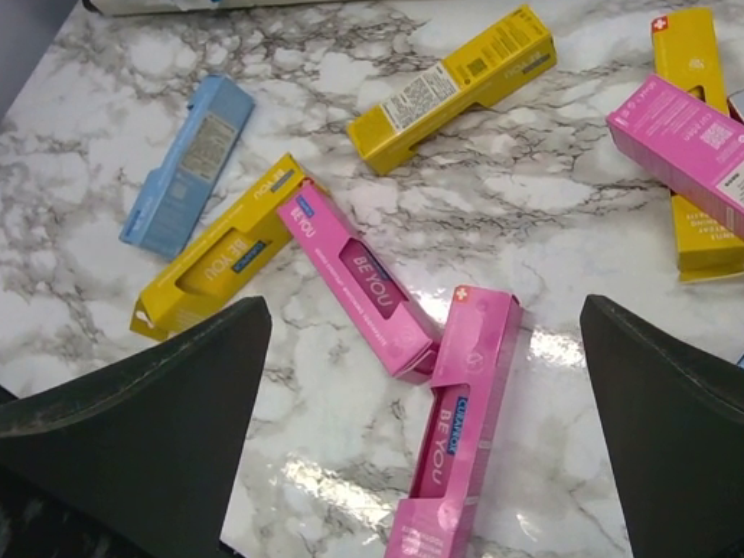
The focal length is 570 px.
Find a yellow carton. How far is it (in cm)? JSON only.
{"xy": [218, 247], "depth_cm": 42.3}
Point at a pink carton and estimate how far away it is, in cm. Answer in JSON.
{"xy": [450, 441], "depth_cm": 31.4}
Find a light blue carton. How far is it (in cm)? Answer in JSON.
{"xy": [189, 159], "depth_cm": 47.1}
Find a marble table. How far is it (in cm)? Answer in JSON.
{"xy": [528, 196], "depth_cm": 38.6}
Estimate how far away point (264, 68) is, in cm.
53.1
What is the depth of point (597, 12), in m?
0.423
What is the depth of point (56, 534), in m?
0.068
